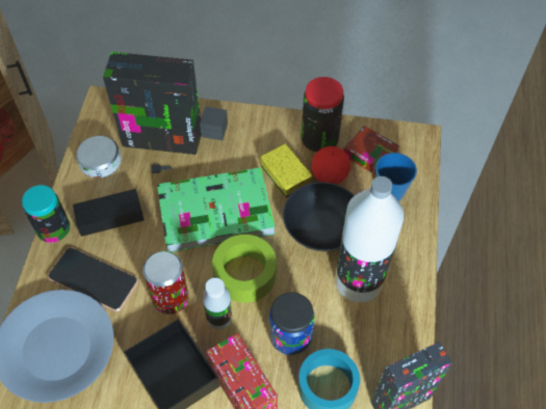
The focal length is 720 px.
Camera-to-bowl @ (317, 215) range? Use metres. 1.39
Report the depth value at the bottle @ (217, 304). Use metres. 1.19
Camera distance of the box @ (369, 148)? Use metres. 1.45
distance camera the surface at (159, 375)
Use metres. 1.22
